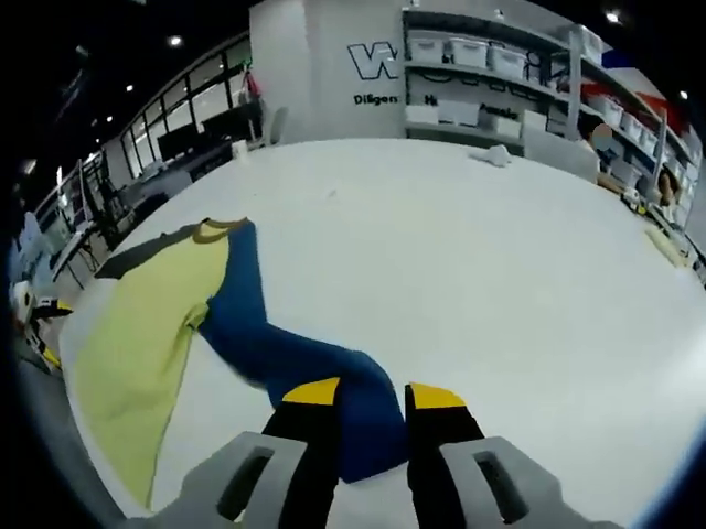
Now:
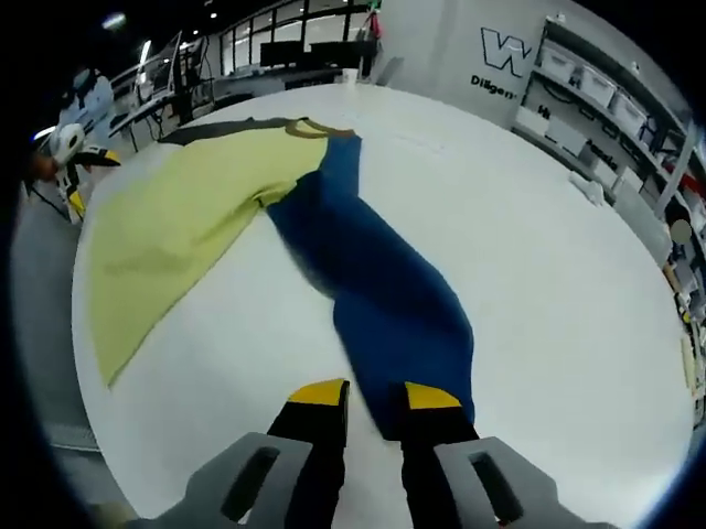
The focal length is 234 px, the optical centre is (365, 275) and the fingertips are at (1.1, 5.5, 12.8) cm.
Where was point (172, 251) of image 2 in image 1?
[145, 388]
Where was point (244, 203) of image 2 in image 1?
[180, 331]
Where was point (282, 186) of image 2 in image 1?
[202, 307]
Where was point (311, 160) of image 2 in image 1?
[218, 267]
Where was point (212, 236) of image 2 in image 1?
[169, 366]
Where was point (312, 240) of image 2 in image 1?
[241, 350]
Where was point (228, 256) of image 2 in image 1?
[186, 380]
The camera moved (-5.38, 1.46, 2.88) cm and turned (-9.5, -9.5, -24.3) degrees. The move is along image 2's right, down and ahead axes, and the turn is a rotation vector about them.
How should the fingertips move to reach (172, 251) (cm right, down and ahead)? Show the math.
Match in image 1: (145, 388)
Lens distortion: too large to triangulate
Depth by eye ≈ 16.2 cm
Right of the camera ≈ -18.1 cm
Down from the camera ≈ -2.2 cm
Offset = (right, down, depth) - fingertips = (-18.1, -2.2, 16.2) - (1.1, 5.5, 12.8) = (-19.2, -7.7, 3.4) cm
If I closed now, would that point be between the fingertips? no
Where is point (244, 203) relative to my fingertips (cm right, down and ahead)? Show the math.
Match in image 1: (180, 331)
Lens distortion: too large to triangulate
Depth by eye ≈ 19.5 cm
Right of the camera ≈ -11.7 cm
Down from the camera ≈ -6.9 cm
Offset = (right, down, depth) - fingertips = (-11.7, -6.9, 19.5) - (1.1, 5.5, 12.8) = (-12.8, -12.4, 6.7) cm
If I closed now, would that point be between the fingertips? no
